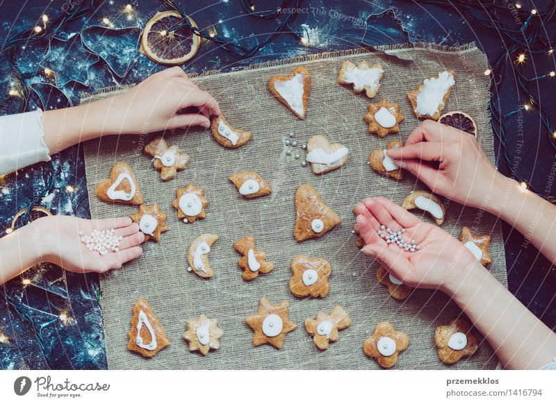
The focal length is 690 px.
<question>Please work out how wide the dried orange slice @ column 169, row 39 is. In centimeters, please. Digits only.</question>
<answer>7.8</answer>
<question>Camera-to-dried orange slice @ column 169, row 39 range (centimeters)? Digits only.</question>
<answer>93.1</answer>
